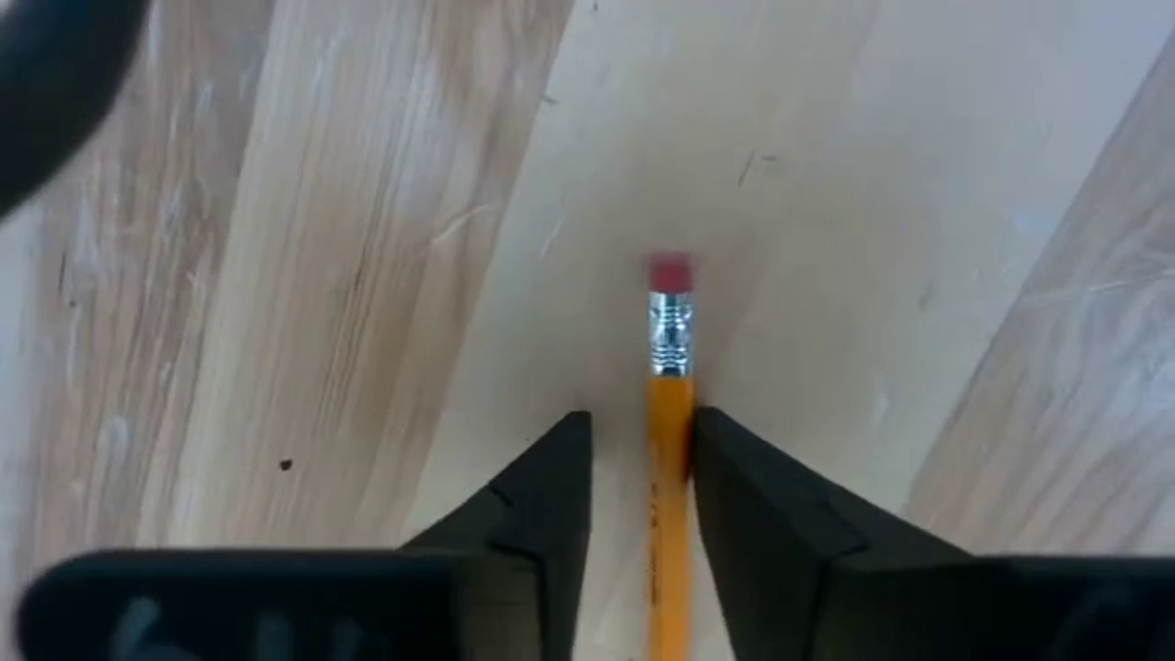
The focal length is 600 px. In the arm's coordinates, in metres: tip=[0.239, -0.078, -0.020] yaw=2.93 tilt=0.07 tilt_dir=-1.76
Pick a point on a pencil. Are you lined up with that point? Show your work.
Pencil: pixel (669, 480)
Going straight down, the gripper lands at: (646, 440)
Offset right in the image ≈ 0.004 m
Offset up in the image ≈ -0.004 m
Image right, in the arm's axes = (cos(yaw), sin(yaw)) = (cos(2.93), sin(2.93)) = (-0.978, 0.210)
Image up, in the arm's axes = (-sin(yaw), cos(yaw)) = (-0.210, -0.978)
Move = offset right × image right + offset up × image up = 0.004 × (-0.978, 0.210) + (-0.004) × (-0.210, -0.978) = (-0.003, 0.005) m
Goal = tip + move = (0.239, -0.078) + (-0.003, 0.005) = (0.236, -0.073) m
Distance to move = √((-0.003)² + 0.005²) = 0.006 m
Lined up (within 0.02 m)? 0.006 < 0.02, so yes
